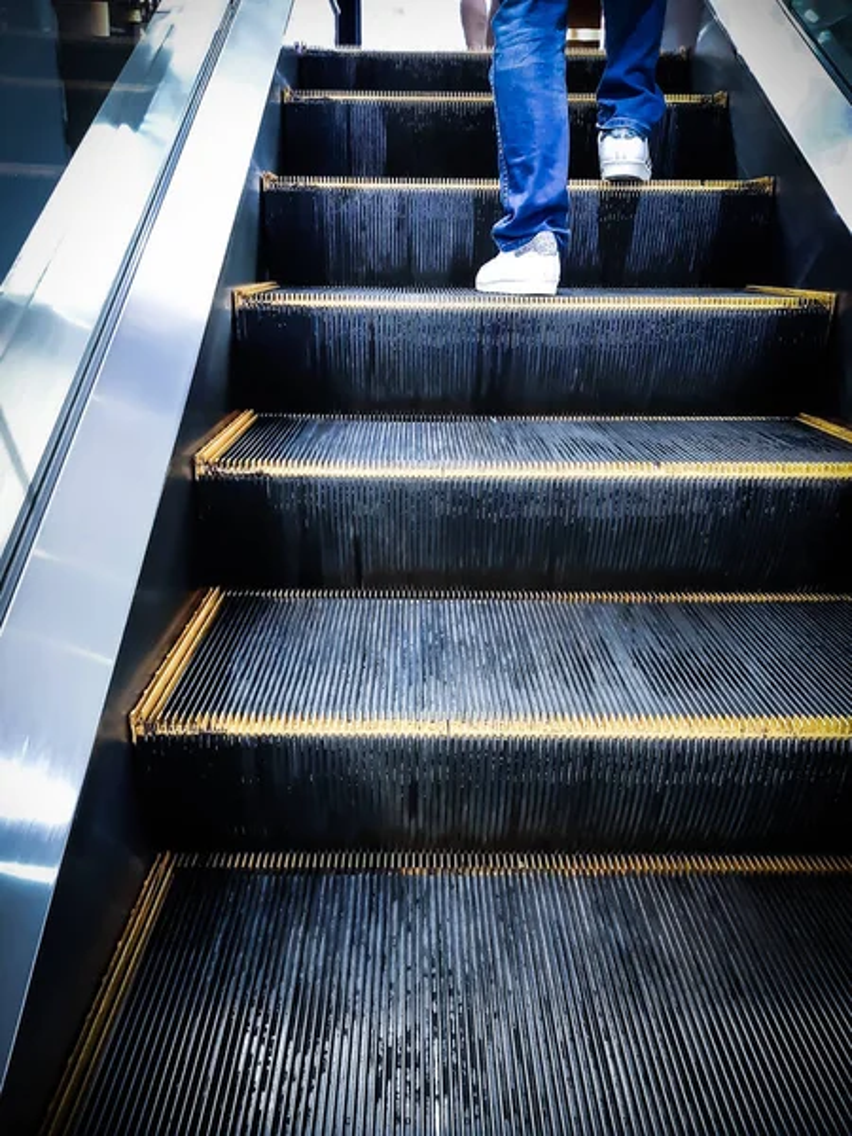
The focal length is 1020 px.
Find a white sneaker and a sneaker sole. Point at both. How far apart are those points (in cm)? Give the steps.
White sneaker: at (523, 269), depth ≈ 178.6 cm
Sneaker sole: at (517, 288), depth ≈ 179.5 cm
Difference across the image ≈ 3.2 cm
Depth difference = 179.5 − 178.6 = 0.9 cm
Straight-line distance = √(difference across the image² + depth difference²) = √(3.2² + 0.9²) = 3.3 cm
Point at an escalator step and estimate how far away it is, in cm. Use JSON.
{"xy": [531, 351], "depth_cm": 168.9}
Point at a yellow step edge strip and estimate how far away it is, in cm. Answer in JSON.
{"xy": [523, 305], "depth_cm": 168.7}
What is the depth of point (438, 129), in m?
2.19
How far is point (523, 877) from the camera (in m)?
1.29
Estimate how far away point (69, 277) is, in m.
1.33
